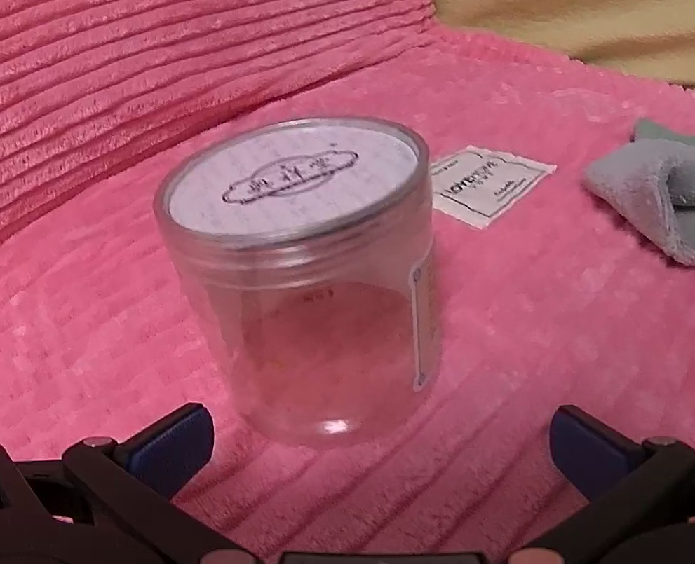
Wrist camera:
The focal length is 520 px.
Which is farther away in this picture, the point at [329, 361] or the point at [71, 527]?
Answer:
The point at [329, 361] is deeper.
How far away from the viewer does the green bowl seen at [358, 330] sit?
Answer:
I can't answer that: there isn't a green bowl in the photo.
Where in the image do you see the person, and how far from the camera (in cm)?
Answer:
This image doesn't seem to have a person in it.
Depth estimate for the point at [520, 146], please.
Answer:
Its depth is about 35.4 cm.
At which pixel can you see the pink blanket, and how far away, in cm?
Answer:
[523, 391], 18.8 cm
